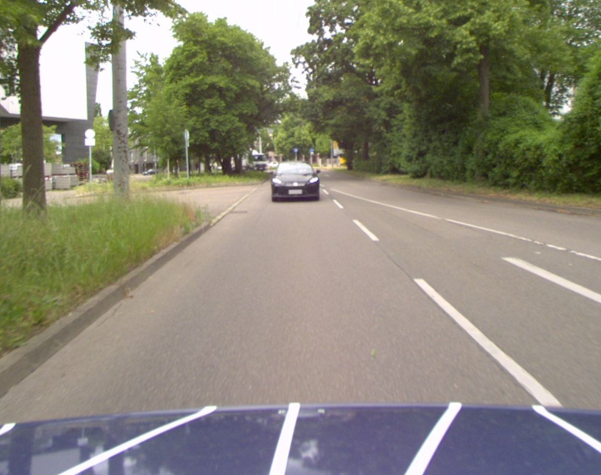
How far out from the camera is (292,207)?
54.0 ft

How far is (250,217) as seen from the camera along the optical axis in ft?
45.6

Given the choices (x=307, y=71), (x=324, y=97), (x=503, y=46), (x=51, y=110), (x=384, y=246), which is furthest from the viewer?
(x=51, y=110)

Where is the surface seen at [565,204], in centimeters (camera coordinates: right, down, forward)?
(752, -97, 1361)

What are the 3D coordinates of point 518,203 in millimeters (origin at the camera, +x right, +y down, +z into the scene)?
(6744, -1075, 14822)

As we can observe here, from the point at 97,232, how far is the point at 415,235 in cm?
637

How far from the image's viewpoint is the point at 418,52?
14.7m

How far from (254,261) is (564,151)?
34.1ft

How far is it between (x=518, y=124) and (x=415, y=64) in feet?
14.0

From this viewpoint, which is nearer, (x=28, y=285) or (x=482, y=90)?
(x=28, y=285)

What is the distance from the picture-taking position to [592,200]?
13660mm

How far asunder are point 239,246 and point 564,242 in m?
6.24

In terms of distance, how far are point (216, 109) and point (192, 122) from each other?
3005mm

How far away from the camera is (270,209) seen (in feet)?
52.8

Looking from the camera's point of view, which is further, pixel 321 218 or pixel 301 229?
pixel 321 218

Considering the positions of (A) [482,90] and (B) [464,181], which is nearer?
(A) [482,90]

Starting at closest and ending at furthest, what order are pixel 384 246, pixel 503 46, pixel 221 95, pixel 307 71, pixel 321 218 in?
pixel 384 246 < pixel 321 218 < pixel 503 46 < pixel 221 95 < pixel 307 71

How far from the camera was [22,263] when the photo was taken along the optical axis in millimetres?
5675

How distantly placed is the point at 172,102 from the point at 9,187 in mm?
11889

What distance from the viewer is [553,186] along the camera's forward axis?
14.7 metres

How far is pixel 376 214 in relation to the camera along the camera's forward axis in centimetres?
1408

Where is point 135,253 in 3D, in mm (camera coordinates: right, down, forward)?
(-2267, 196, 6605)

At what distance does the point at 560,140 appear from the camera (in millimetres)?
13973
